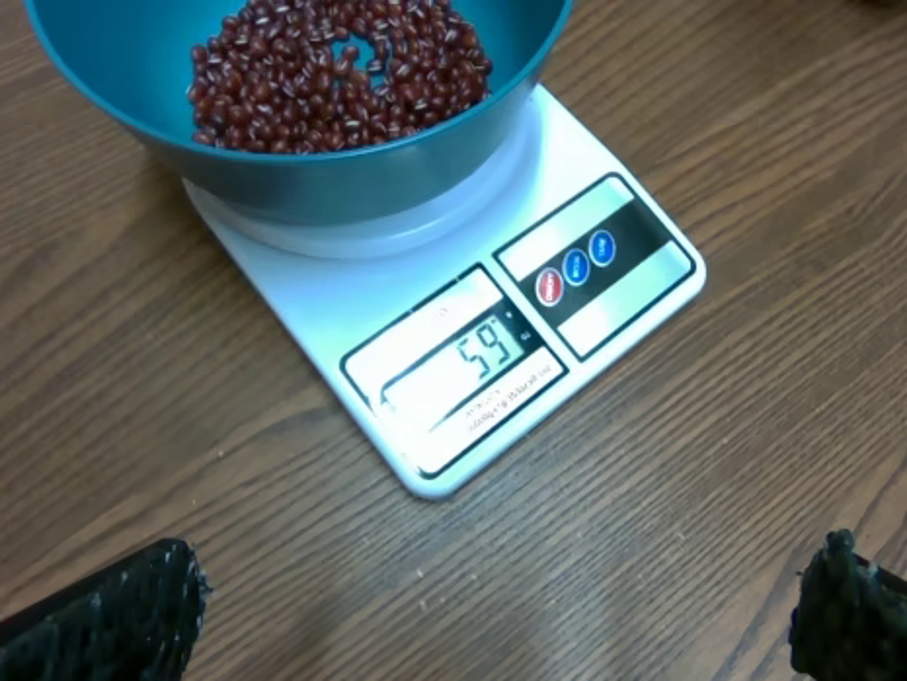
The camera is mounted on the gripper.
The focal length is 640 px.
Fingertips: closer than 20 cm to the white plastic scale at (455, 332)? yes
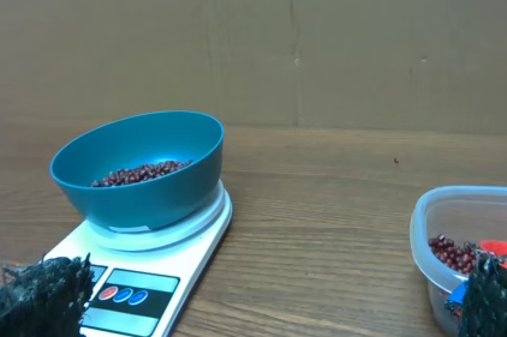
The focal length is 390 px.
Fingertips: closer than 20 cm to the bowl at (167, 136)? no
